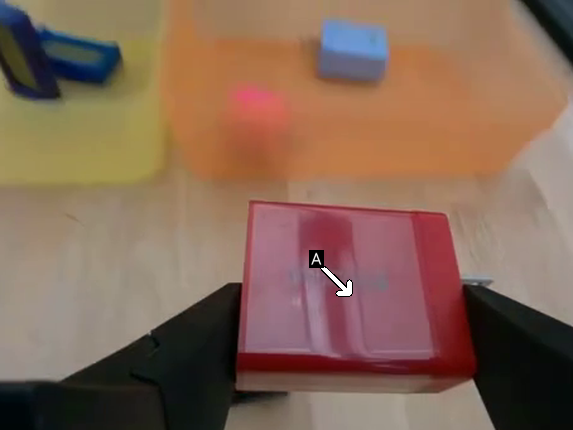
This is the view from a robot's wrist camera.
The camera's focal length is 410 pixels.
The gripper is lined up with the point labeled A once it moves 0.001 meters left and 0.007 meters up.
